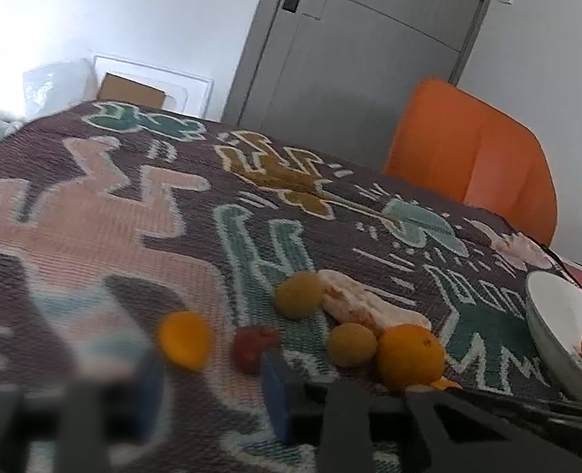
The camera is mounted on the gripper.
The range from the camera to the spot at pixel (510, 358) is 31.7 centimeters.
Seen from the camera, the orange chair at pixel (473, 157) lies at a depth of 91.1 centimeters.
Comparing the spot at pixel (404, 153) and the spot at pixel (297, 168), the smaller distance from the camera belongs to the spot at pixel (297, 168).
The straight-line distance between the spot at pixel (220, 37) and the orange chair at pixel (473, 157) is 107.3 centimeters.
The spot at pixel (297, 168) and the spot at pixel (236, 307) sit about 26.7 centimeters from each other.
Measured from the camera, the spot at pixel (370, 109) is 179.8 centimeters away.
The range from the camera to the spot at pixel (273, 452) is 17.7 centimeters.
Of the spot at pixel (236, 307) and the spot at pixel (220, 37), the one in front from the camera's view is the spot at pixel (236, 307).
